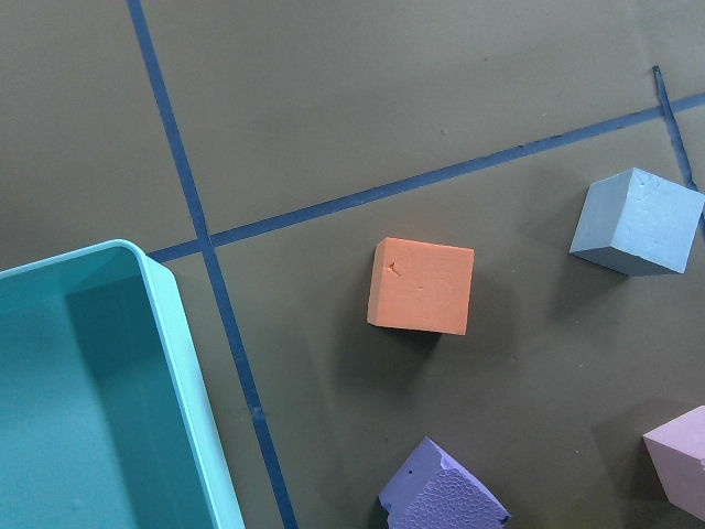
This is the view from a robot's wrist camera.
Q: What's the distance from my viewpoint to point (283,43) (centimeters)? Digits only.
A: 40.7
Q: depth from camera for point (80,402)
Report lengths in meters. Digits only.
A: 0.375
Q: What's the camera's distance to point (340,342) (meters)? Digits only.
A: 0.399
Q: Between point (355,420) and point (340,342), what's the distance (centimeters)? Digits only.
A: 6.1
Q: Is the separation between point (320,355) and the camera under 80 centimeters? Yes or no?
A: yes
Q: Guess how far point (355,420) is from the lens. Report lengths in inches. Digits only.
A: 15.6
